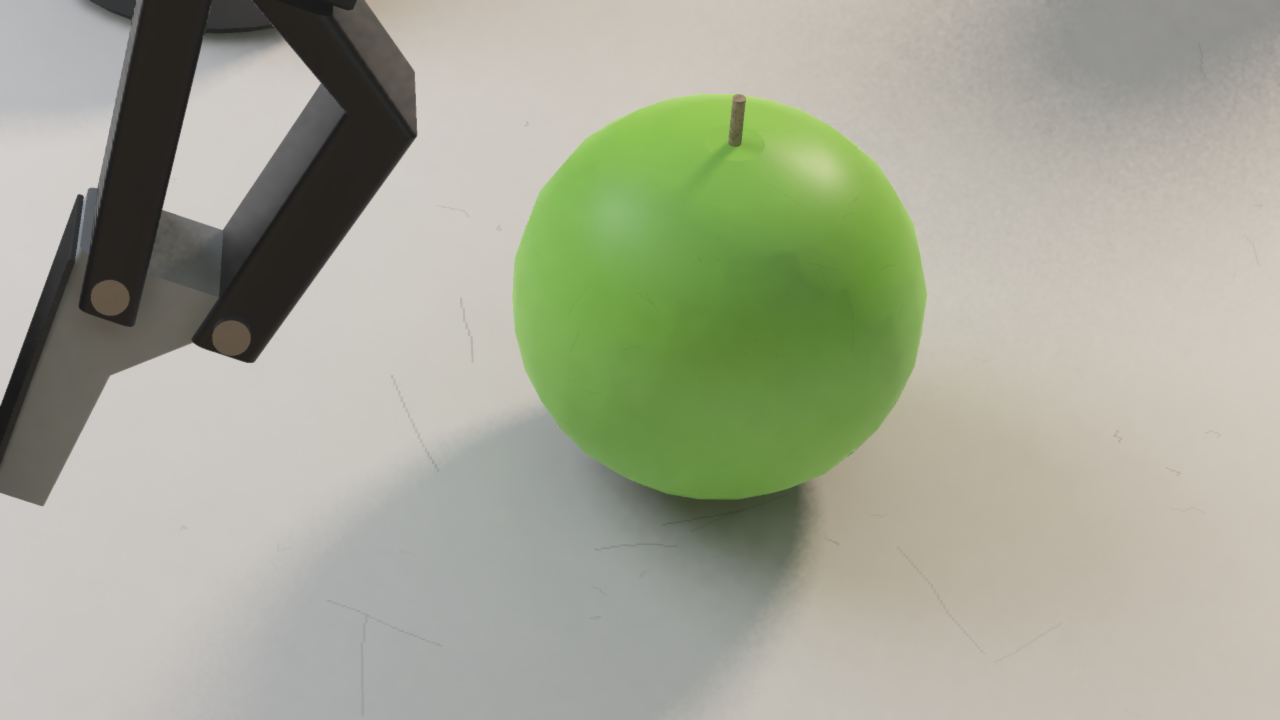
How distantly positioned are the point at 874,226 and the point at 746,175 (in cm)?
2.6

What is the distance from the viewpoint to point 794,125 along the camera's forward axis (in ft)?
2.958

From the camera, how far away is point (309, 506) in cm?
91.5

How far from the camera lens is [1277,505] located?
0.935m

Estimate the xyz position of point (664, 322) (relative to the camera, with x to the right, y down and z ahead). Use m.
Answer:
(0.004, -0.007, 0.878)

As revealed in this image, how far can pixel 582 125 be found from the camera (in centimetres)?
101.7

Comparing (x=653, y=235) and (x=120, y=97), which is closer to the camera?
(x=120, y=97)

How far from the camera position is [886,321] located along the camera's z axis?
2.925ft

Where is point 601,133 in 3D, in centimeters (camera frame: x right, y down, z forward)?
(-0.7, -4.3, 90.8)

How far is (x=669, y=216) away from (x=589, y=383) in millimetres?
35

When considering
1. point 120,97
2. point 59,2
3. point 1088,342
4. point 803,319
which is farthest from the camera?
point 59,2

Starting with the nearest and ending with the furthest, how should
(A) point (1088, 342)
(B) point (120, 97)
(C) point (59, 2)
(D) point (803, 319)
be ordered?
(B) point (120, 97) → (D) point (803, 319) → (A) point (1088, 342) → (C) point (59, 2)

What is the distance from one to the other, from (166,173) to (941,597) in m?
0.369

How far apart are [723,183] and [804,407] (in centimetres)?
4.4

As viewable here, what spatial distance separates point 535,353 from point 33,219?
132 mm

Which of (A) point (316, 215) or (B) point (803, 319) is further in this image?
(B) point (803, 319)

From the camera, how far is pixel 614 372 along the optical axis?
885mm

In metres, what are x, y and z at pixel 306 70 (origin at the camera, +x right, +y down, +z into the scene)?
(-0.071, -0.061, 1.025)

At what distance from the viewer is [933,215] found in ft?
3.284

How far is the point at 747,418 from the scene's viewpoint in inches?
34.81

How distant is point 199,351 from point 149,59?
39.6 cm

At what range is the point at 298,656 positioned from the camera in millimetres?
882

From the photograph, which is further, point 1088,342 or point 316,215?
point 1088,342
